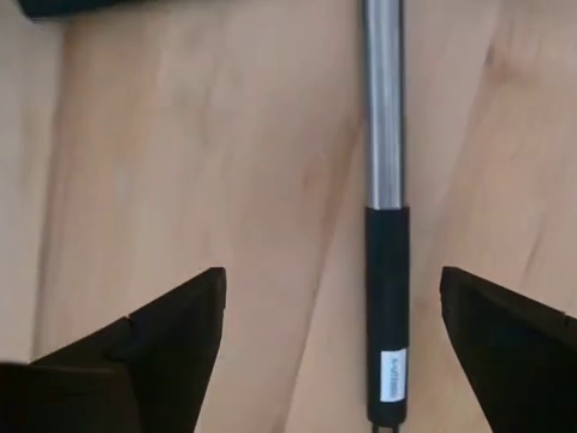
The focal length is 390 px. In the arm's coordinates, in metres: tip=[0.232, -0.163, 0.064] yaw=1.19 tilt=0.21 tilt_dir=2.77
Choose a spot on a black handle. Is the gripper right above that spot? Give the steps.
Black handle: at (386, 223)
Going straight down, the gripper lands at: (322, 236)
Error right in the image ≈ 0.028 m
Error up in the image ≈ 0.009 m
Image right, in the arm's axes = (cos(yaw), sin(yaw)) = (cos(1.19), sin(1.19)) = (0.372, 0.928)
Image up, in the arm's axes = (-sin(yaw), cos(yaw)) = (-0.928, 0.372)
Move = error right × image right + error up × image up = 0.028 × (0.372, 0.928) + 0.009 × (-0.928, 0.372) = (0.002, 0.029) m
Target = tip + move = (0.232, -0.163) + (0.002, 0.029) = (0.234, -0.134) m
Distance to move = √(0.002² + 0.029²) = 0.029 m
Lined up (within 0.02 m)? 0.029 ≥ 0.02, so no
